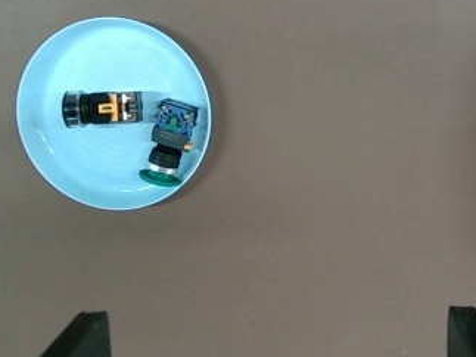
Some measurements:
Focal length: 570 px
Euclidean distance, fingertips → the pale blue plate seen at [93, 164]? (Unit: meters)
The pale blue plate seen at [93, 164] is located 0.450 meters from the end effector's fingertips.

